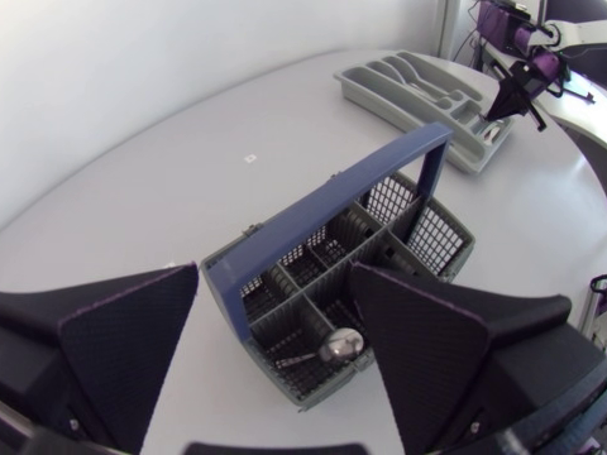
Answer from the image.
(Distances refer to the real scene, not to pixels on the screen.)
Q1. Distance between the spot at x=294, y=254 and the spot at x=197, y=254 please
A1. 144 mm

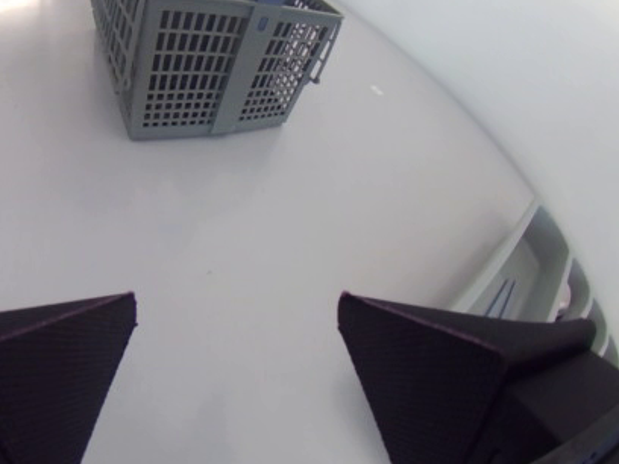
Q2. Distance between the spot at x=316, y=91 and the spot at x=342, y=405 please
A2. 322 mm

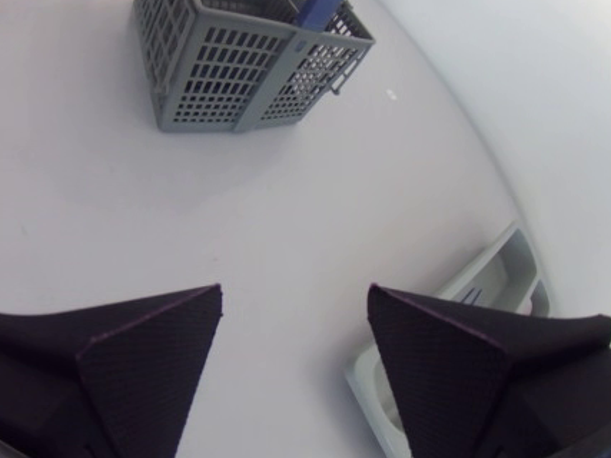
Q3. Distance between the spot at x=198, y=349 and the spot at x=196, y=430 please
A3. 116 mm

